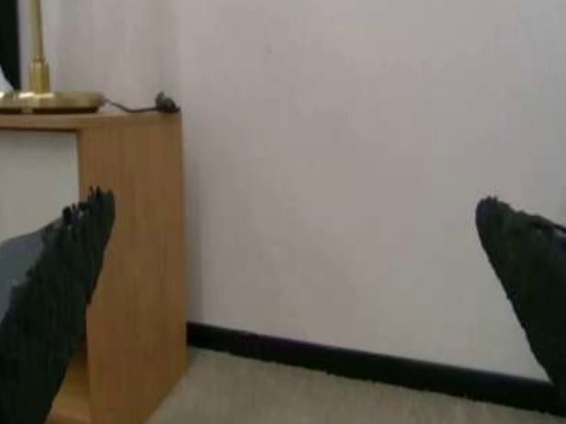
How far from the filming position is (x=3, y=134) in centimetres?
67.9

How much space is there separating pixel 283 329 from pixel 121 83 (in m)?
0.59

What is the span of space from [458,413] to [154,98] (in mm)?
837

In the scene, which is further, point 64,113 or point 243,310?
point 243,310

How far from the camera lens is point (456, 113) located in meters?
0.89

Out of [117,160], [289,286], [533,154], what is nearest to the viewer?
[117,160]

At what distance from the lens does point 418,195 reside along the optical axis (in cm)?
92.4

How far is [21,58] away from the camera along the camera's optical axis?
1.13 meters

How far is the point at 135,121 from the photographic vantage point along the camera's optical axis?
776 millimetres

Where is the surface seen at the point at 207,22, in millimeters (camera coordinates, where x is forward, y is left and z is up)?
(999, 171, 322)

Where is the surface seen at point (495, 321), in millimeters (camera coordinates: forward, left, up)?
(915, -422, -163)

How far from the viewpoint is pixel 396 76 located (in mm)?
910

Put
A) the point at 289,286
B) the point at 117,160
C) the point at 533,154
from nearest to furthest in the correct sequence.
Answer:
the point at 117,160, the point at 533,154, the point at 289,286

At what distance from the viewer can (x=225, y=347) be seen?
1066 millimetres

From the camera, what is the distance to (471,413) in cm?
90.5

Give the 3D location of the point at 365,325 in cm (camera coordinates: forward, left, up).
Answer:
(98.1, -17.6, -18.3)

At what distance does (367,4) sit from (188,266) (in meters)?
0.60

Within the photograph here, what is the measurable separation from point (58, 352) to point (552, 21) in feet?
3.13

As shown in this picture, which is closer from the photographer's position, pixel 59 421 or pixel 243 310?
pixel 59 421

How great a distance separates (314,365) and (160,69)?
0.63m

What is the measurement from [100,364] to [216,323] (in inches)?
15.05

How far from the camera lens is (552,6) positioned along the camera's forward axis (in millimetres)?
827
